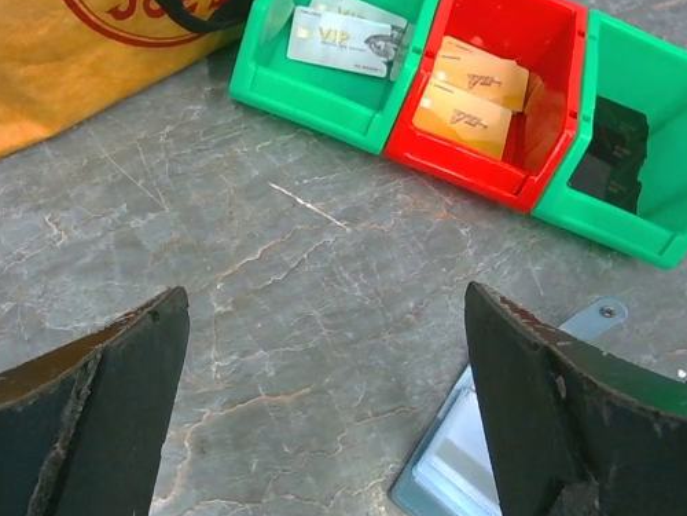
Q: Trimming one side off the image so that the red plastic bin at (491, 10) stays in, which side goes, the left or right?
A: left
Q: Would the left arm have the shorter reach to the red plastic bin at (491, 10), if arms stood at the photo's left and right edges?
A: no
